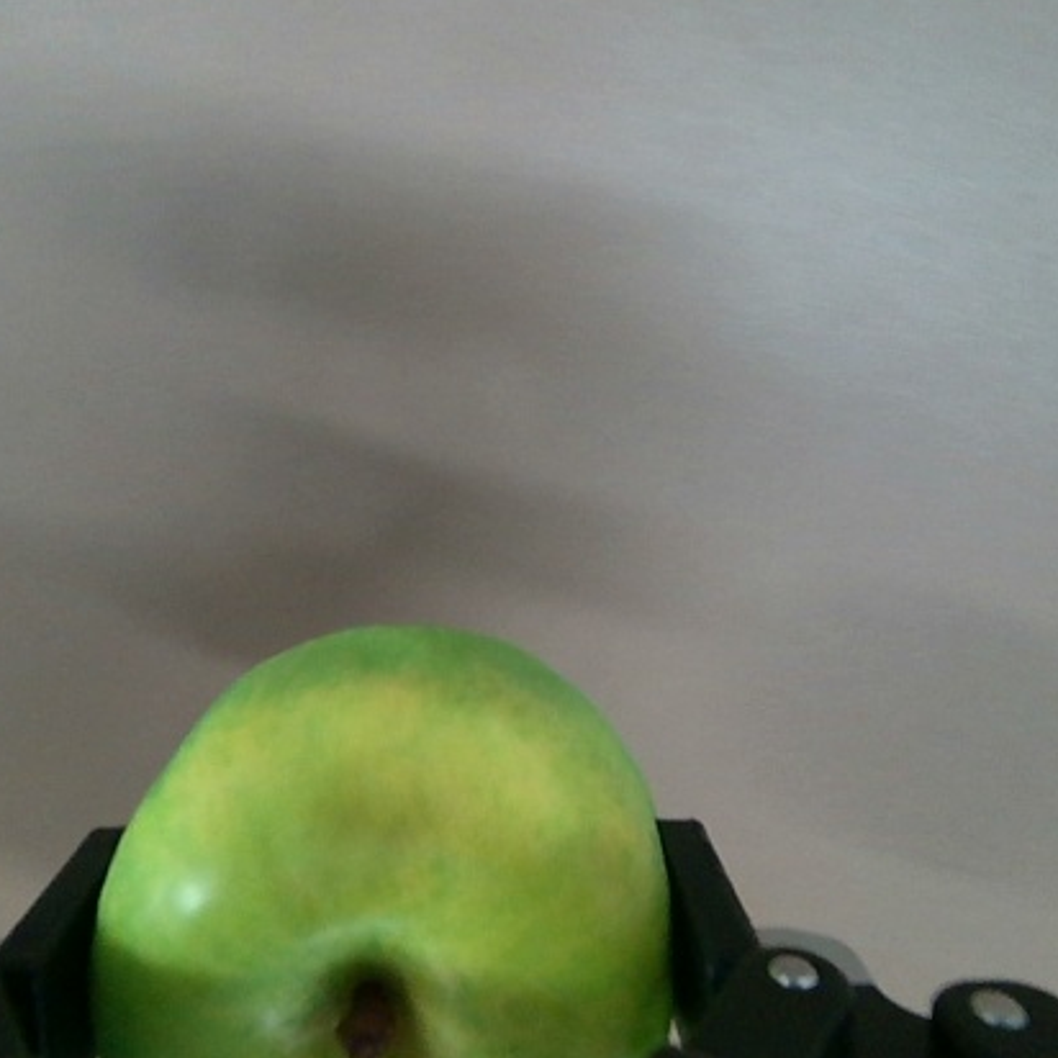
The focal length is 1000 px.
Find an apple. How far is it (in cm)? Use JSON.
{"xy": [386, 884], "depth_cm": 11.2}
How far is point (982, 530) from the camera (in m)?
0.272
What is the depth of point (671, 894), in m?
0.130
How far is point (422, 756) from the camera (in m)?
0.118
